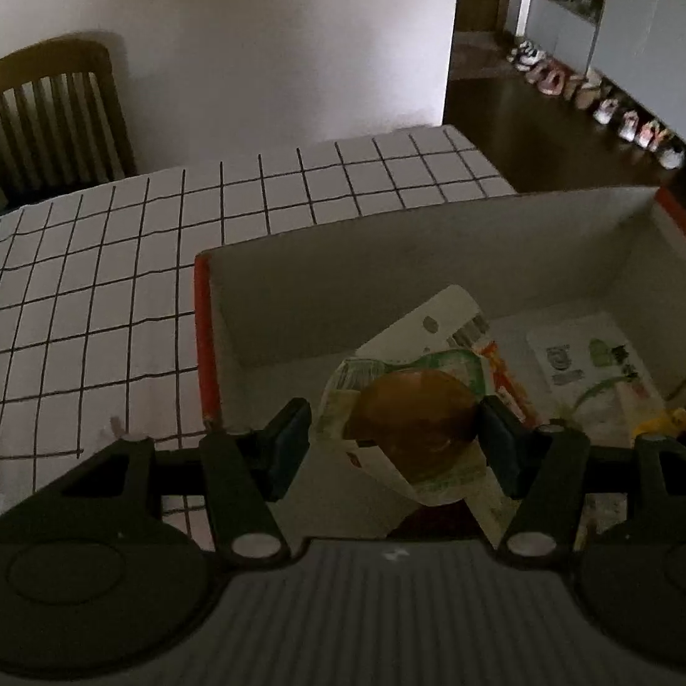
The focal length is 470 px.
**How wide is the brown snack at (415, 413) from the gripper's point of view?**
Roughly 36 mm.

